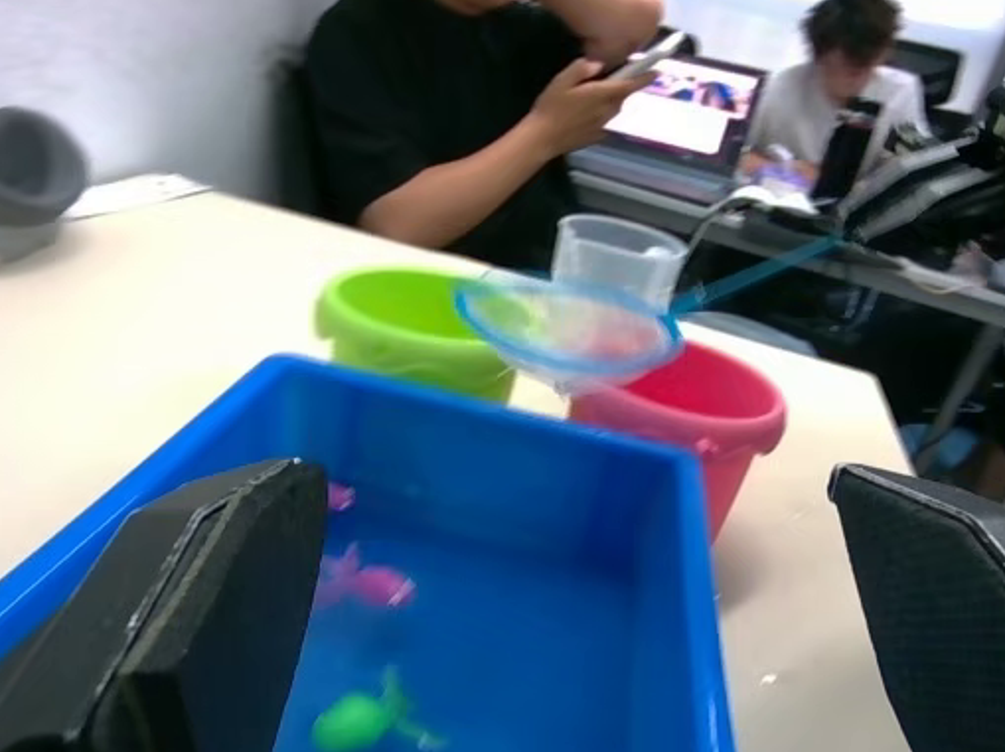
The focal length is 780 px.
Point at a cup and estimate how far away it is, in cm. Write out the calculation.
Location: (615, 257)
Edges: (557, 239), (678, 276)
Size in pixels = sqrt((678 - 557)^2 + (276 - 239)^2) = 127 px
True size ≈ 9.0 cm
Distance = focal length * true size / size in pixels = 780 * 9.0 / 127 = 55.3 cm
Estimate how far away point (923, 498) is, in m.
0.079
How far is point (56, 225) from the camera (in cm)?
63.9
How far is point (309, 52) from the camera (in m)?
0.954
